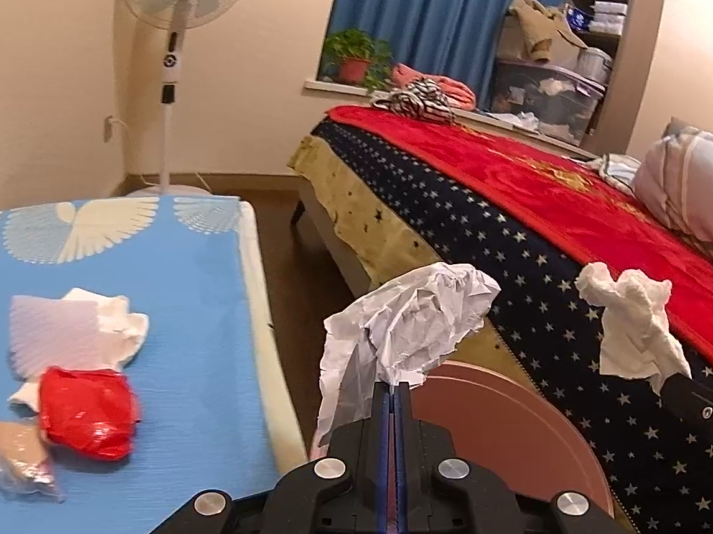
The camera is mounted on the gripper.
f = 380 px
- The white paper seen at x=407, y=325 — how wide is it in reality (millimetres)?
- Best guess: 37 mm.
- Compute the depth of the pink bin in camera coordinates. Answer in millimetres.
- 356 mm from the camera.
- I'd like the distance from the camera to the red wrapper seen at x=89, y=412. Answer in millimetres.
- Approximately 174 mm.
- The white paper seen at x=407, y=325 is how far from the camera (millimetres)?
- Roughly 132 mm.
